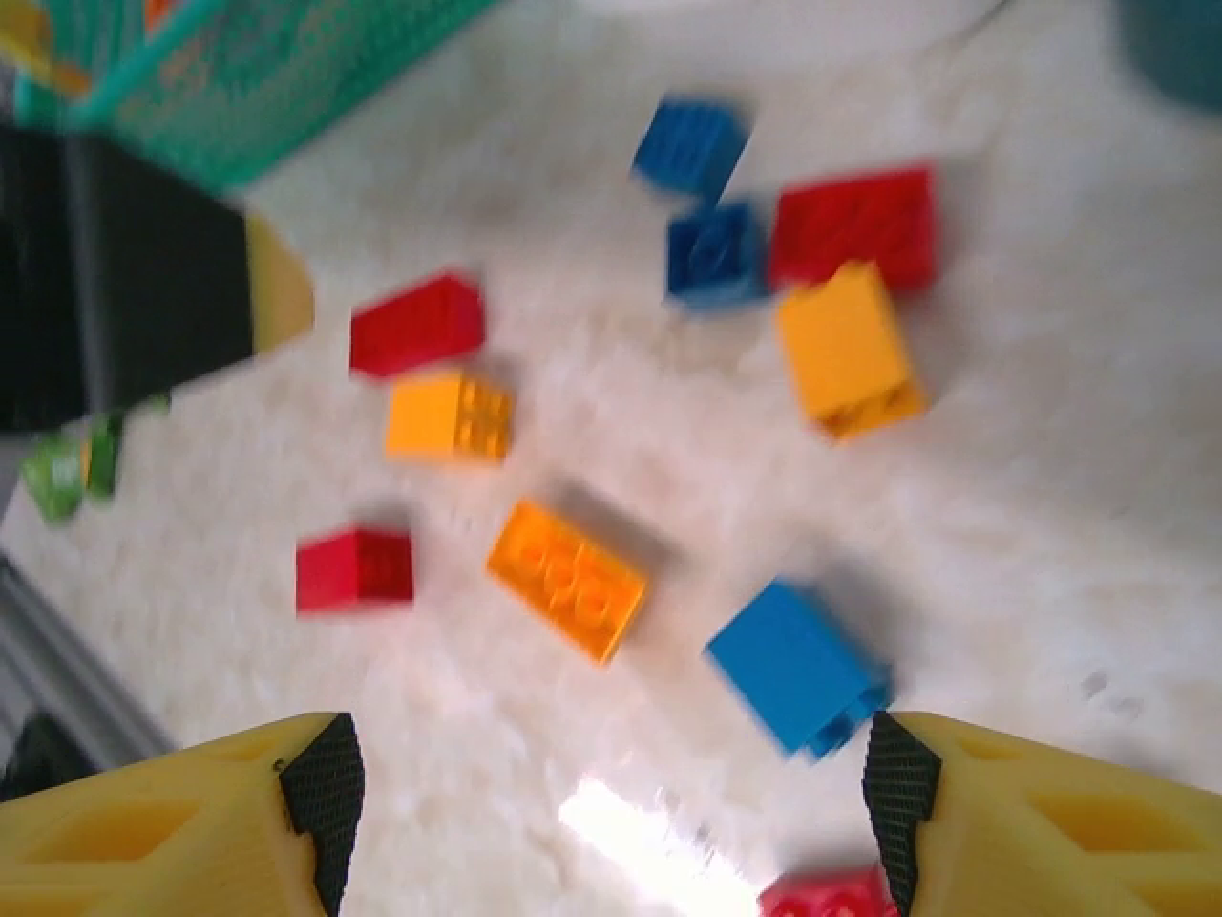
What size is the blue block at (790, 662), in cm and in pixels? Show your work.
Physical size ~ 4.5 cm
Edges: (741, 609), (854, 729)
Apparent size = sqrt((854 - 741)**2 + (729 - 609)**2) = 165 px
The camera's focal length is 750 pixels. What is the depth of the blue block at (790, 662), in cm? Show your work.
Depth = focal length * physical size / apparent size = 750 * 4.5 / 165 = 20.5 cm
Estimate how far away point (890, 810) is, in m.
0.088
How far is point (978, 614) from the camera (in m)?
0.213
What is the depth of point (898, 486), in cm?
23.2
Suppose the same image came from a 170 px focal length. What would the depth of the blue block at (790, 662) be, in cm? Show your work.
Depth = focal length * physical size / apparent size = 170 * 4.5 / 165 = 4.6 cm
